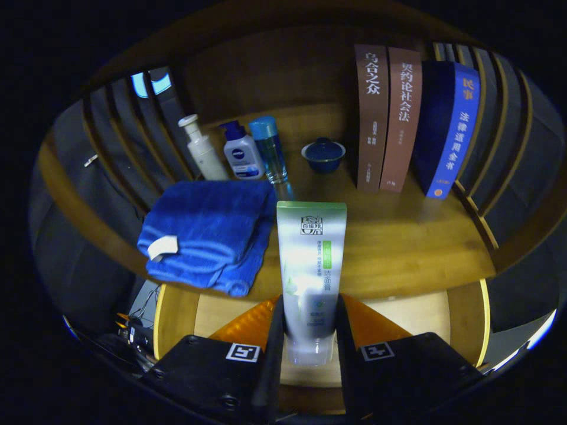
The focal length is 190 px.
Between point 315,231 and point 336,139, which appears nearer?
point 315,231

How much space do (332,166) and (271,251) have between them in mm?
192

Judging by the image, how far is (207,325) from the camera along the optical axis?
0.29m

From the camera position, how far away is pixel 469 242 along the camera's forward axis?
177 millimetres

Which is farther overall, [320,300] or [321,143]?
[321,143]

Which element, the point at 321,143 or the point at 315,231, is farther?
the point at 321,143

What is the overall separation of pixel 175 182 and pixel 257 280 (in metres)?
0.27

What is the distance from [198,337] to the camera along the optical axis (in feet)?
0.21

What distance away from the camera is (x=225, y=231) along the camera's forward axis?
0.22 m

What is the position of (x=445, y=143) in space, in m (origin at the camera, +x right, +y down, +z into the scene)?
(0.203, -0.108, 0.168)

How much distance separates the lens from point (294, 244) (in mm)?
104

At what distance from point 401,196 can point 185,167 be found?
417mm

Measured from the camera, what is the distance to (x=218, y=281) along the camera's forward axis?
0.21m

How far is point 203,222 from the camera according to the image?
23.5cm

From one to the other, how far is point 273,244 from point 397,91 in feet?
0.91

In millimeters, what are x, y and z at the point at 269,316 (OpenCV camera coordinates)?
(-11, 70, 100)

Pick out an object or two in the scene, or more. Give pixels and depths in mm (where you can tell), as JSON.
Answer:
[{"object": "folded blue towel", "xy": [206, 235], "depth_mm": 217}, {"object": "small blue lidded cup", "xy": [323, 155], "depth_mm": 302}, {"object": "blue-capped white bottle", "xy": [242, 152], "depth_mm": 324}, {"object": "open drawer", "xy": [414, 313], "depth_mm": 229}, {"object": "wooden countertop", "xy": [414, 242], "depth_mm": 211}, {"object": "clear blue bottle", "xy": [270, 148]}]

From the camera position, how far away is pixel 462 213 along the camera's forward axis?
0.21 metres
